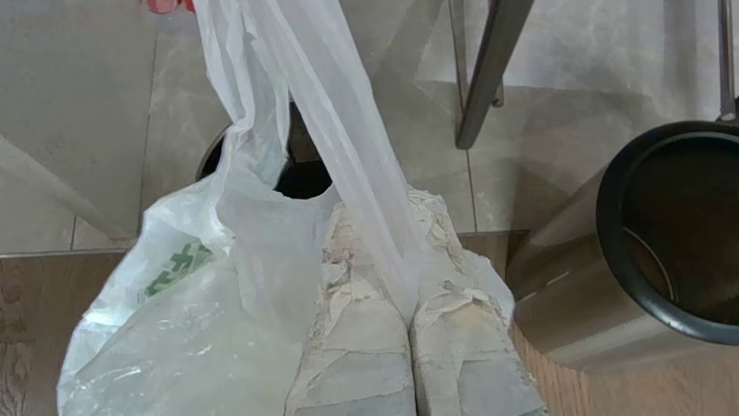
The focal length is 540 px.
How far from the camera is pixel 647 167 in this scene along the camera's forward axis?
0.546 meters

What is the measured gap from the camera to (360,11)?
0.958 meters

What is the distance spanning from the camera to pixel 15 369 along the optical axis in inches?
29.08

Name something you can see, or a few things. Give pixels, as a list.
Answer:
- trash bag (201, 333)

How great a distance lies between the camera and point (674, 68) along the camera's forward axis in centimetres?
91.2

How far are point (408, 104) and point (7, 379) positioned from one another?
721mm

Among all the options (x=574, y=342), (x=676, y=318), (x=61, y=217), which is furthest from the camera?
(x=61, y=217)

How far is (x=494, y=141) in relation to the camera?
33.99 inches

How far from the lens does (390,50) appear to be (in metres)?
0.925

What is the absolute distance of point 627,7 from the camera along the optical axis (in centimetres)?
95.7

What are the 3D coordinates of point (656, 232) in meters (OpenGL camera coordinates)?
(0.364, -0.032, -0.705)

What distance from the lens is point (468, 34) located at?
3.053 feet

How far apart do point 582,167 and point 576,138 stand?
4.8 cm

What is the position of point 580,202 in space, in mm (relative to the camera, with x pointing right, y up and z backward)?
(210, 5, -553)

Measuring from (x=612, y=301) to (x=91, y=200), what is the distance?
61.2cm

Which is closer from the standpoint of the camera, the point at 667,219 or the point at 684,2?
the point at 667,219

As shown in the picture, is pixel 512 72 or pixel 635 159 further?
pixel 512 72

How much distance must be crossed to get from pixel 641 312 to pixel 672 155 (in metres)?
0.162
